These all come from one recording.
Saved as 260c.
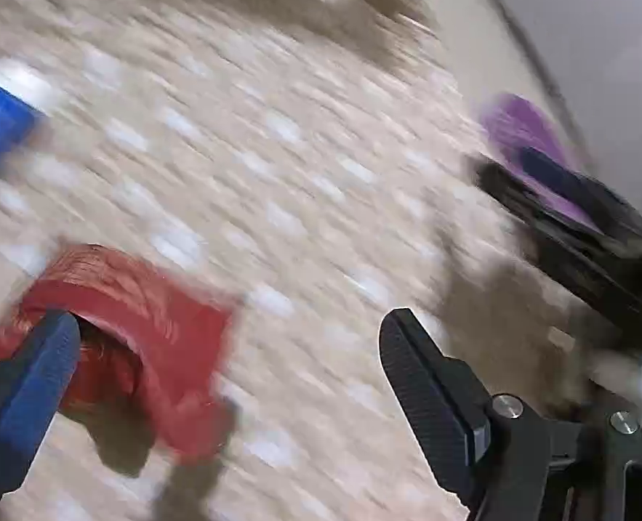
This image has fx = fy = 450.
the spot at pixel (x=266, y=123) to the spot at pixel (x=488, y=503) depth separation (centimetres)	15.9
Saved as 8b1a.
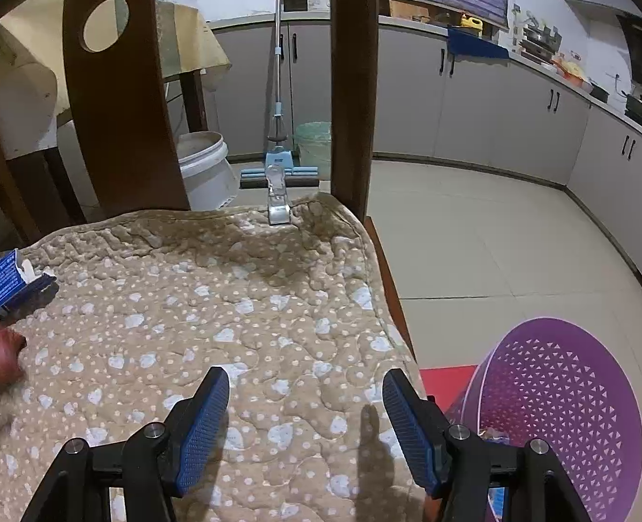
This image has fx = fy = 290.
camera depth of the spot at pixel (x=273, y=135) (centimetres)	118.3
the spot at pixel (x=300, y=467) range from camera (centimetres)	11.0
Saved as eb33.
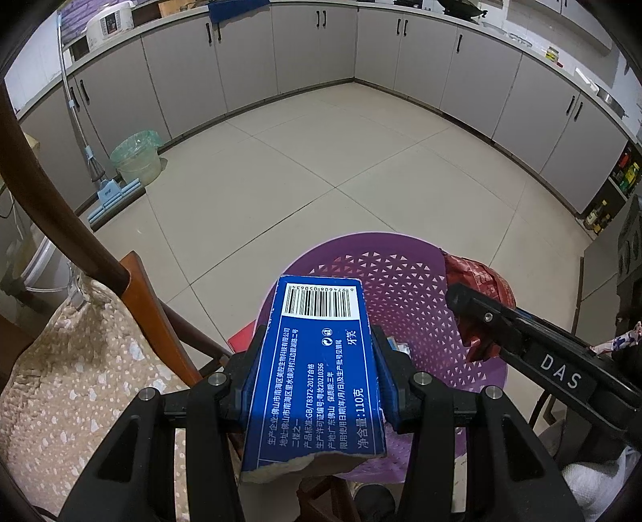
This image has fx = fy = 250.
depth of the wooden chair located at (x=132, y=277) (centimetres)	18.9
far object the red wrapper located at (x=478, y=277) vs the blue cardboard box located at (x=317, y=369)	red wrapper
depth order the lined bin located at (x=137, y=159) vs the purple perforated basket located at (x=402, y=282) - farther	lined bin
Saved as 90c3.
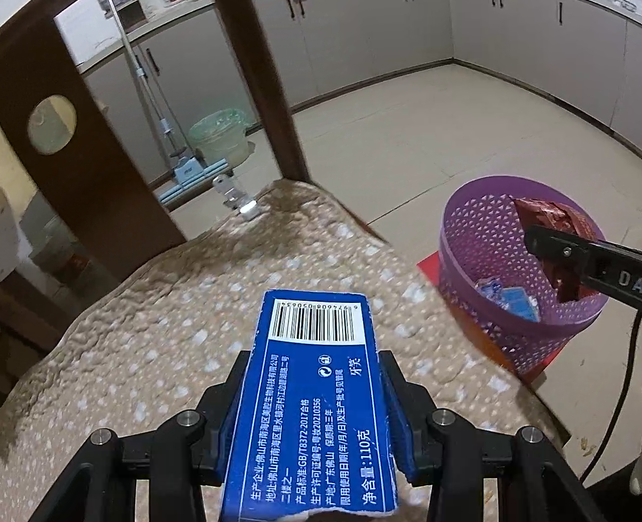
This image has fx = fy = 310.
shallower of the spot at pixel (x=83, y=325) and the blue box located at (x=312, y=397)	blue box located at (x=312, y=397)
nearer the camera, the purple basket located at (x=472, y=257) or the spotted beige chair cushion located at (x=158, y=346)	spotted beige chair cushion
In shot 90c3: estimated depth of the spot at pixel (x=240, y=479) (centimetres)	6.1
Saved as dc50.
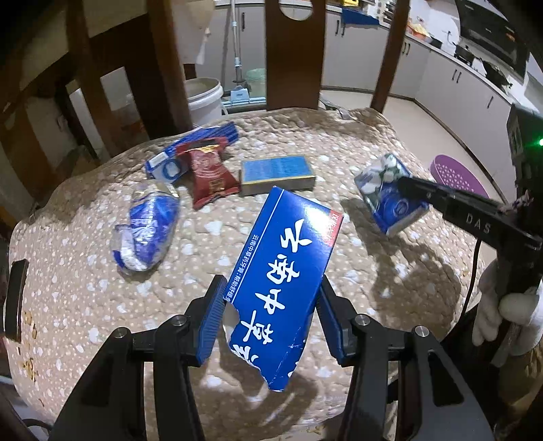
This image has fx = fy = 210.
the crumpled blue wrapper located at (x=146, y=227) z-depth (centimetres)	17.1
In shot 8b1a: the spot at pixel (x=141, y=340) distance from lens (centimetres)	16.3
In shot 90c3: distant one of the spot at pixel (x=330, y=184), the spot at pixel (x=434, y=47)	spot at pixel (x=434, y=47)
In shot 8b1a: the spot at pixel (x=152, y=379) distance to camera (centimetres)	14.1
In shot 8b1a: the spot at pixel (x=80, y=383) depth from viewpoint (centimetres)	13.0
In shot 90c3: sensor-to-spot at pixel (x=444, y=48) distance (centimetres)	160.3
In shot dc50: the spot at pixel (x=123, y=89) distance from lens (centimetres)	88.3
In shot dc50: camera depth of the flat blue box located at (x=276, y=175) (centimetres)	23.4
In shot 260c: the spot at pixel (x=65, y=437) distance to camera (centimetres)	12.5
